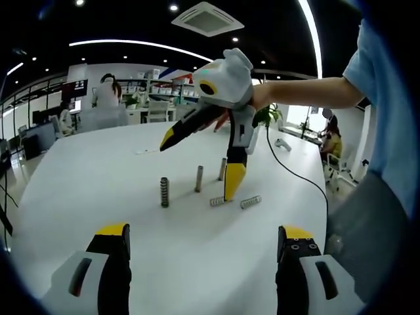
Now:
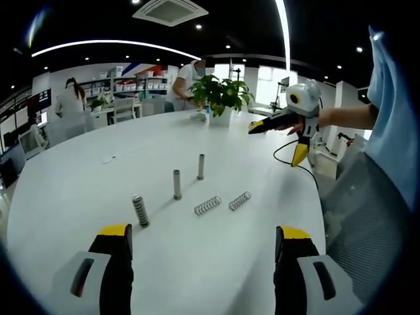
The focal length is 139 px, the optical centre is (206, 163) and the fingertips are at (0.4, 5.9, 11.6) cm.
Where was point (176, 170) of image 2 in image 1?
[200, 166]
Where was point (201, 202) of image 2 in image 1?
[217, 196]
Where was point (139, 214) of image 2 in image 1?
[163, 194]
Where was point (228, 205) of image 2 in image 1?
[240, 203]
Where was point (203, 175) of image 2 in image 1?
[223, 177]
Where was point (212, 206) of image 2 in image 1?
[226, 201]
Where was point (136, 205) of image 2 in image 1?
[162, 186]
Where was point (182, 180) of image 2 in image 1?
[204, 177]
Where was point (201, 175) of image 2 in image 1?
[221, 176]
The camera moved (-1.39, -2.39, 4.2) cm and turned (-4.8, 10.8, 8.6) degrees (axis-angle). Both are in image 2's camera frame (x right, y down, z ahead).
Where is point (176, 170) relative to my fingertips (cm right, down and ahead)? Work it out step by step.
In image 1: (200, 166)
Lens distortion: small
Corrected for the turn = (200, 166) rotated by (4.8, -10.8, -8.6) degrees = (173, 157)
Shift in y = 157 - 170 = -13 px
Pixels from centre = 157 - 163 = -6 px
Depth = (focal length * move down - pixels from centre * move ahead) / shift = (139 * (-2.39) - (-6) * 4.2) / (-13) = (-332.21 - (-25.2)) / (-13) = -307.01 / (-13) = 23.6 cm
Right of the camera: about -5.3 cm
Down from the camera: about 1.3 cm
Offset = (right, down, depth) - fingertips = (-5.3, 1.3, 23.6) - (0.4, 5.9, 11.6) = (-5.7, -4.6, 12.0) cm
Would the fingertips close on that exact spot? no
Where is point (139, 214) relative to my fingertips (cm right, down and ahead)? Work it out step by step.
In image 1: (163, 194)
Lens distortion: too large to triangulate
Depth by eye: about 17.2 cm
Right of the camera: about -9.6 cm
Down from the camera: about 7.3 cm
Offset = (right, down, depth) - fingertips = (-9.6, 7.3, 17.2) - (0.4, 5.9, 11.6) = (-10.0, 1.4, 5.6) cm
Would the fingertips close on that exact spot? no
